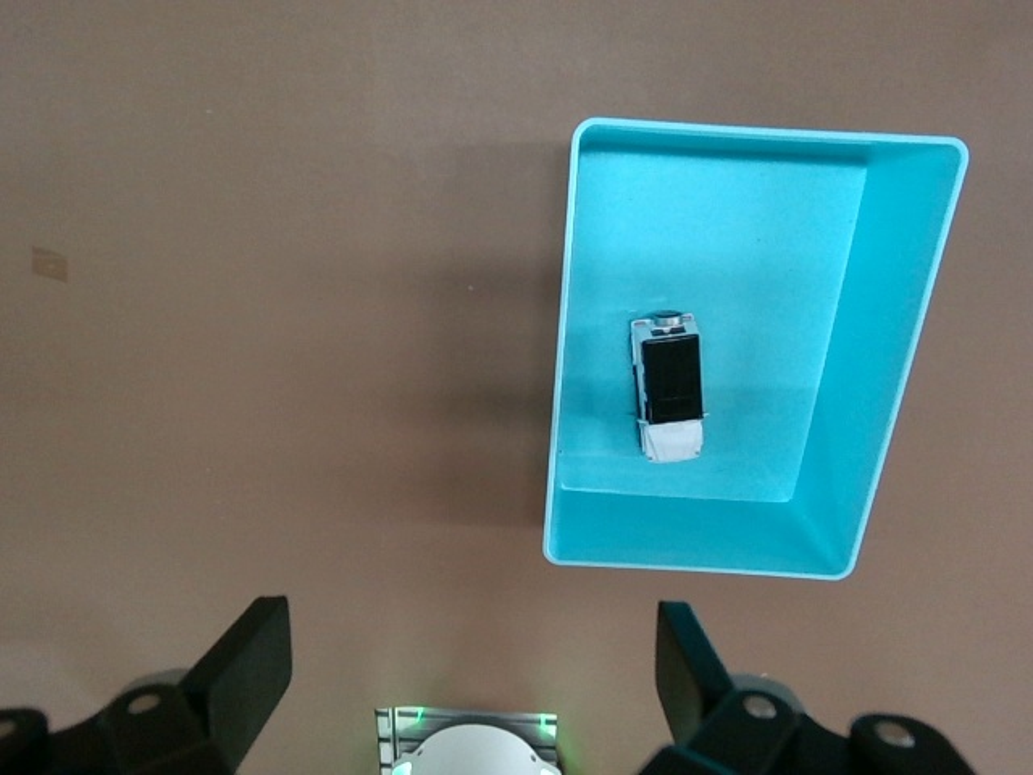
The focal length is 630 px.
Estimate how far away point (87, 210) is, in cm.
50.0
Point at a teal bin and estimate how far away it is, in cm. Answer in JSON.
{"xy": [798, 241], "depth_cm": 49.3}
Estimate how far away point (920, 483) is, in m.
0.56
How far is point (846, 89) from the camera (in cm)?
45.5
